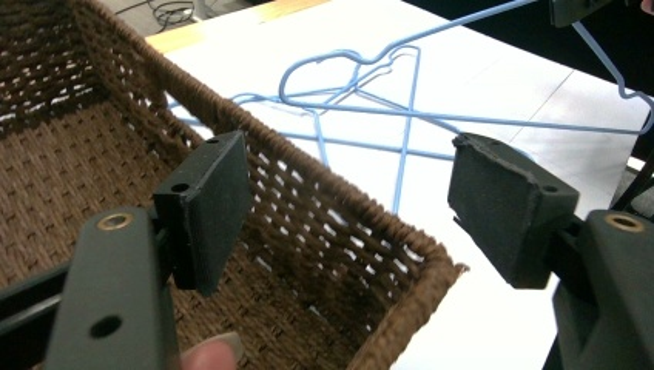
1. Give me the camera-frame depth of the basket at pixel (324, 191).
15.5 centimeters or so.
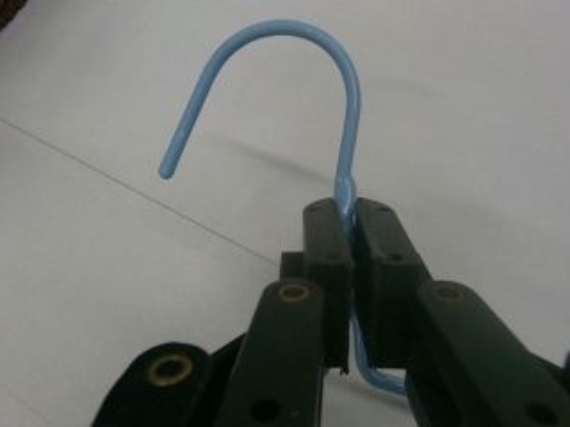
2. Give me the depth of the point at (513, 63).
16.5 centimeters or so.
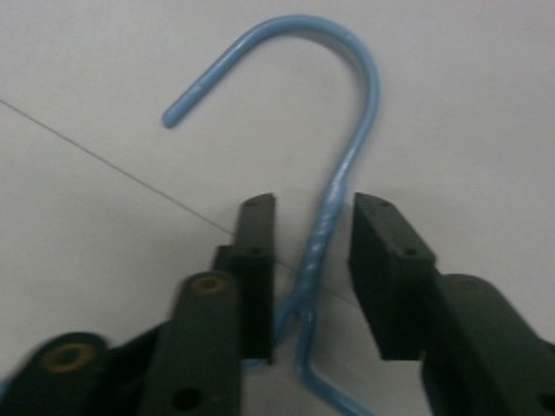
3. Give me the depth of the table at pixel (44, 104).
11.6 centimeters or so.
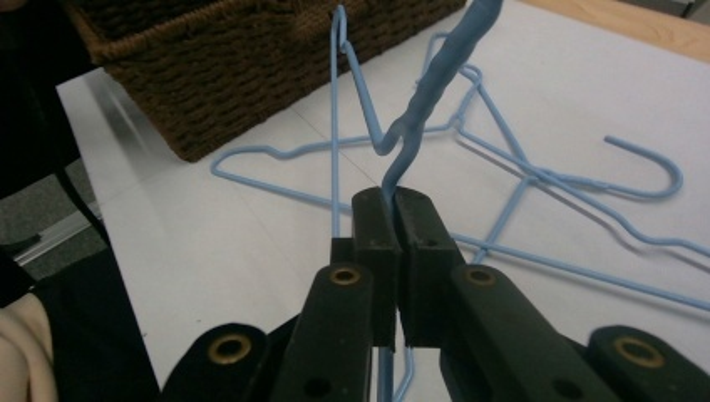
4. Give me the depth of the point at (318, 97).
37.2 centimeters or so.
